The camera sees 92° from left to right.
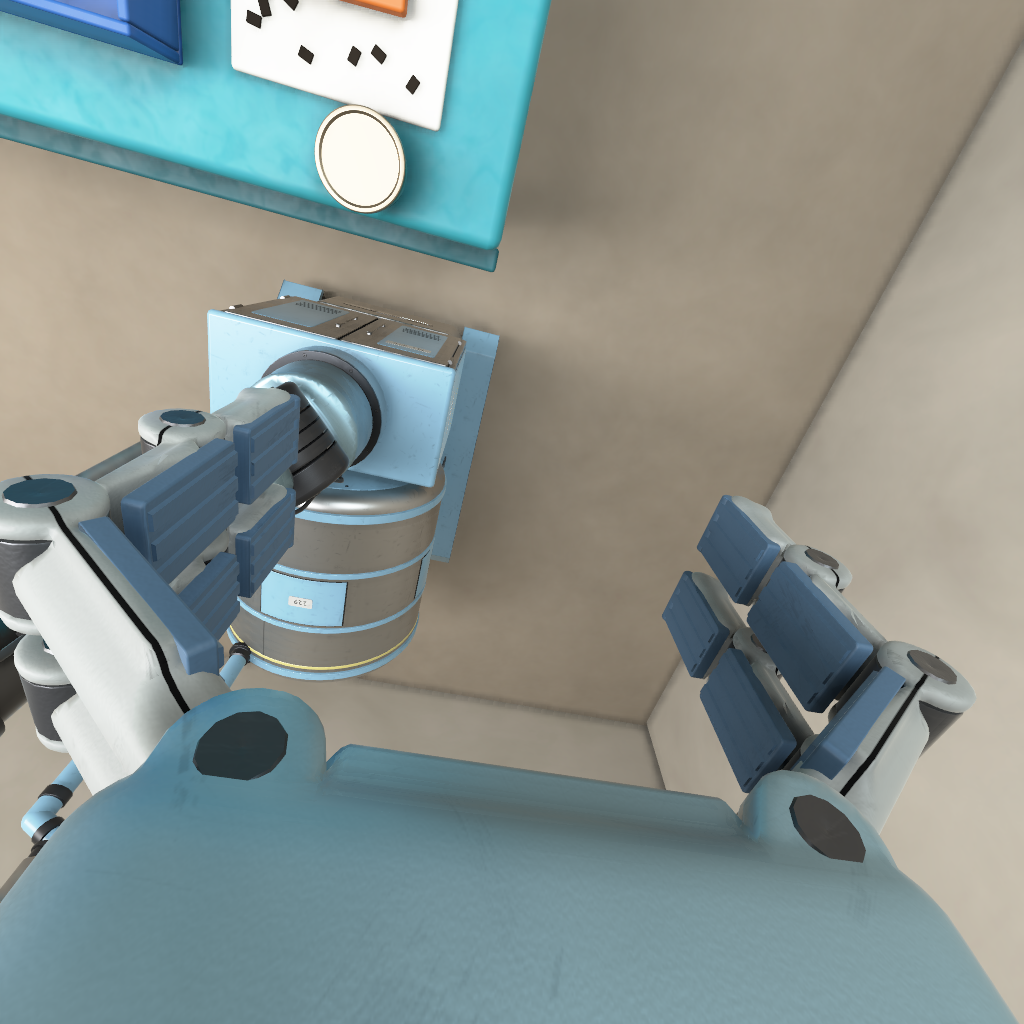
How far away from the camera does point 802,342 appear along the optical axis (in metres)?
1.39

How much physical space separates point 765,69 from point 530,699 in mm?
2069

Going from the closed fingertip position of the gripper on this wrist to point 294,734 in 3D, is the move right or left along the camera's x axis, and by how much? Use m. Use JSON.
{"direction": "left", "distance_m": 0.019}

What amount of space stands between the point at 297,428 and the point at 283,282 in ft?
4.26

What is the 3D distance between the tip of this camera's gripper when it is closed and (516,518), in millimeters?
1503

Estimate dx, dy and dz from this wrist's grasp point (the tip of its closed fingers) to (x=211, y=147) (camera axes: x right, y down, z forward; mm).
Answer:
(-333, -409, 405)

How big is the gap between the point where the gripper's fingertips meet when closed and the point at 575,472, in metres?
1.45

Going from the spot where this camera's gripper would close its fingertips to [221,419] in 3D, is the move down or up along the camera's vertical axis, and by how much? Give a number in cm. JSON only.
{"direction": "up", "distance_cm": 2.2}

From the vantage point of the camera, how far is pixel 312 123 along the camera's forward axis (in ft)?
1.79

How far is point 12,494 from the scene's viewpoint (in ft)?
0.22

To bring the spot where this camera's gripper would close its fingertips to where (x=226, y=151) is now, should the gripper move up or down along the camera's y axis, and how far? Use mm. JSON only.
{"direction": "up", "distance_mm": 406}

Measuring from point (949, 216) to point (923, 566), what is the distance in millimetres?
846

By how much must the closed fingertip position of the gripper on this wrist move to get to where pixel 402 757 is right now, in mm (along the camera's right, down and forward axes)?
(-9, 25, -95)

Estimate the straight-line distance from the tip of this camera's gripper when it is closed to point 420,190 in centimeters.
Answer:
57.7

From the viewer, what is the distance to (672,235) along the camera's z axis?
1.27m

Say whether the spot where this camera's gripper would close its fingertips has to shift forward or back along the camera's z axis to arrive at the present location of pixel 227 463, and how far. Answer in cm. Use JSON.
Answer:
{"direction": "back", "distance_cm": 5.1}

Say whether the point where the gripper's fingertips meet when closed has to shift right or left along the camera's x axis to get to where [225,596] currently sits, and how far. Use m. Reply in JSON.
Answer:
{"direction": "left", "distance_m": 0.062}

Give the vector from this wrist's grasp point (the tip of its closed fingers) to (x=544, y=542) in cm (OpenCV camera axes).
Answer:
(11.4, 10.3, 154.8)

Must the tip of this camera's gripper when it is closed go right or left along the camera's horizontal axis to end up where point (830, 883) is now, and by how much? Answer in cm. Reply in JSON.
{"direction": "right", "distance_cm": 3.3}

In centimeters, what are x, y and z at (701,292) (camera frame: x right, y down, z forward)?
(50.8, -58.9, 133.0)
